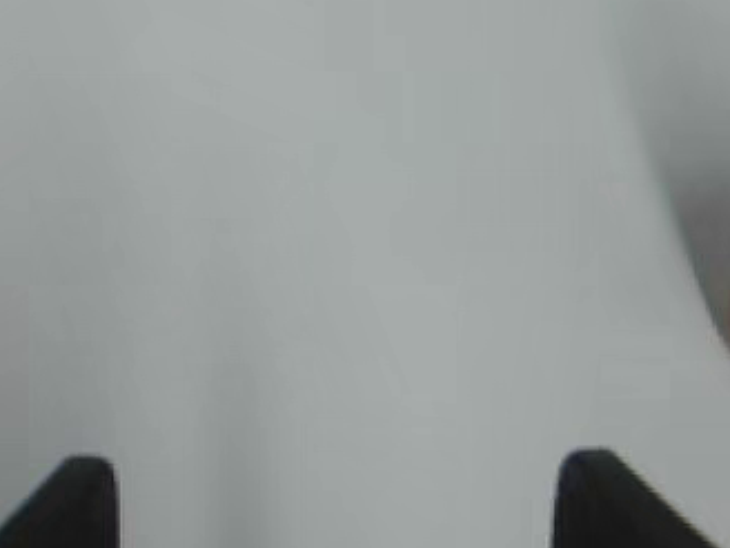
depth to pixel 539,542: 35.9 centimeters
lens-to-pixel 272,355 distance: 38.0 centimeters
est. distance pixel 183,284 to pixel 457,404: 10.5 centimeters
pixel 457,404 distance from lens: 37.9 centimeters
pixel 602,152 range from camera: 43.8 centimeters
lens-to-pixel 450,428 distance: 37.4 centimeters
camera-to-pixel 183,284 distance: 39.0 centimeters
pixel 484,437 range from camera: 37.4 centimeters
